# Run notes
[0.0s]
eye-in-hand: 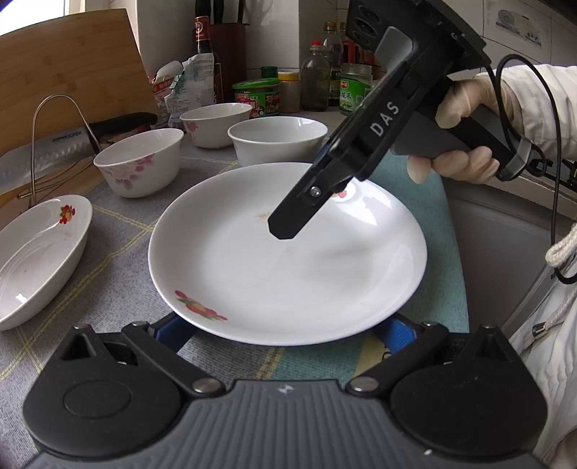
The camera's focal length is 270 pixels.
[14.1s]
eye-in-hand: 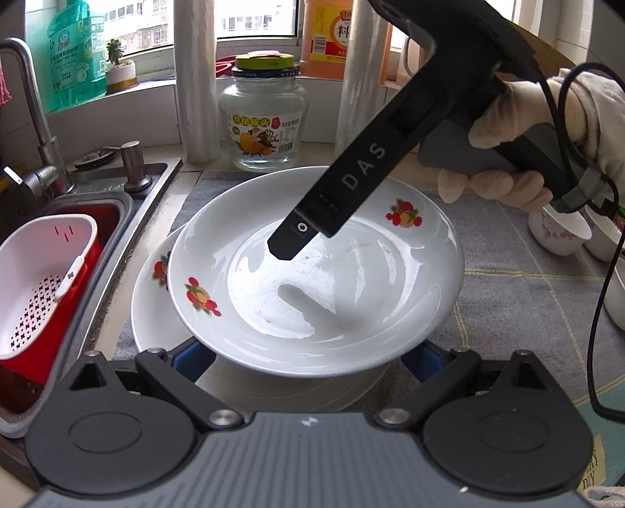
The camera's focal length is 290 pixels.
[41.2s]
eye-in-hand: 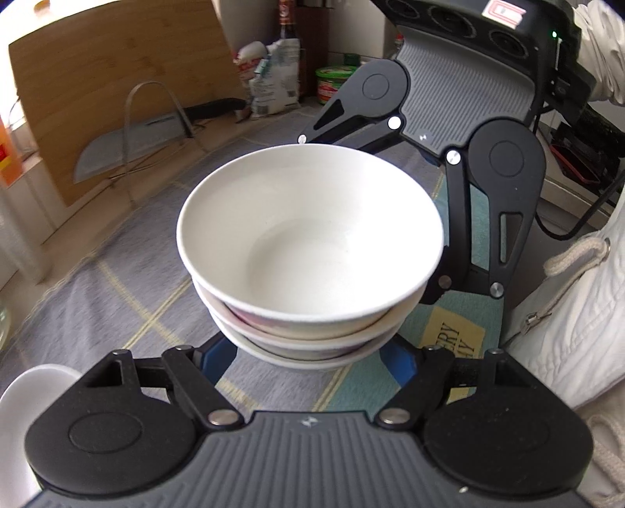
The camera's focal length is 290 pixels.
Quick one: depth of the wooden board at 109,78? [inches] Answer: The depth is 10.0 inches.
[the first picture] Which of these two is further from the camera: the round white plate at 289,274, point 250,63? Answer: Point 250,63 is further away.
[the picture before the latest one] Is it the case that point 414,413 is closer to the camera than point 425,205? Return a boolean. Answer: true
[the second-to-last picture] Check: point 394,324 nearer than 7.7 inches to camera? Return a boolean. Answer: true
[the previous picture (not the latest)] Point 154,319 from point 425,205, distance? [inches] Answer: Roughly 7.1 inches in a straight line.
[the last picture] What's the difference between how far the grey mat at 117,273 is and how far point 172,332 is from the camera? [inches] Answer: Approximately 1.6 inches.
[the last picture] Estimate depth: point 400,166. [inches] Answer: Roughly 14.8 inches from the viewpoint.
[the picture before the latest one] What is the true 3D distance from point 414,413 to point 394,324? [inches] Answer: Close to 3.1 inches.
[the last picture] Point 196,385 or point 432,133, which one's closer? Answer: It looks like point 196,385 is nearer.
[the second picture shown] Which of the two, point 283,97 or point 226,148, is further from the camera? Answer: Point 226,148.
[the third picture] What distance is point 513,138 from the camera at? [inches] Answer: Its depth is about 3.9 inches.
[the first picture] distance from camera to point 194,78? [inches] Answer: It's roughly 16.9 inches from the lens.
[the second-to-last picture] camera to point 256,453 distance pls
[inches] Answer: Approximately 1.9 inches.
